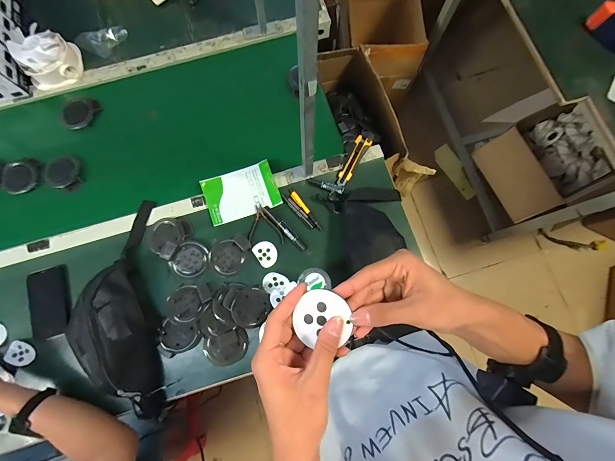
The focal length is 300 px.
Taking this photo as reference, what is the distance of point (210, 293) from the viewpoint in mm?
667

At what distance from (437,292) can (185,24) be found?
38.56 inches

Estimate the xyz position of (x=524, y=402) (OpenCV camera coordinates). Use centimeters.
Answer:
(24.8, 19.6, 34.1)

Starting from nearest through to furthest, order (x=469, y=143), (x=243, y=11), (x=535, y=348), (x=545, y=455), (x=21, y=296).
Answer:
(x=545, y=455) < (x=535, y=348) < (x=21, y=296) < (x=243, y=11) < (x=469, y=143)

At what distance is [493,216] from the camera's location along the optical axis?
55.99 inches

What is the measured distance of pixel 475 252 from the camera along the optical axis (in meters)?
1.47

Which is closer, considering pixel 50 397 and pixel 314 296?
pixel 314 296

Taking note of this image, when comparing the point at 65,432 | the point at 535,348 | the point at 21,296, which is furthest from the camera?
the point at 21,296

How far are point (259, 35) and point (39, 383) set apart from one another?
1.03 metres

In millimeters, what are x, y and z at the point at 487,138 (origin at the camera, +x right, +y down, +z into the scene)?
(906, -463, 1501)

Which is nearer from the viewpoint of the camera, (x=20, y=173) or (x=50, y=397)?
(x=50, y=397)

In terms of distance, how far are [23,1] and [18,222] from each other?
2.320 feet

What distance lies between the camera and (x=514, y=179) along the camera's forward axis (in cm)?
118.4

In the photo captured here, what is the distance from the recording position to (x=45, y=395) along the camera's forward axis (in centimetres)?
59.2

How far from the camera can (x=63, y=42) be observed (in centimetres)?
79.2

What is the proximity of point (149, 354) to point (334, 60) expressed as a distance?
3.635 feet

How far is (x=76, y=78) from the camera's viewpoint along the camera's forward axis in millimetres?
815

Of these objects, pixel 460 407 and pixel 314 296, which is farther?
pixel 460 407

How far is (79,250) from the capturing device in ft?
2.35

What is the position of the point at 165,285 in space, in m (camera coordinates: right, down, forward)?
(-0.328, 0.126, 0.691)

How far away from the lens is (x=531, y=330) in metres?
0.33

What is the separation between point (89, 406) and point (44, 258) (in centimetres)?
35.0

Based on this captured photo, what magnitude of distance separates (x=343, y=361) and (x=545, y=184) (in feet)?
3.64
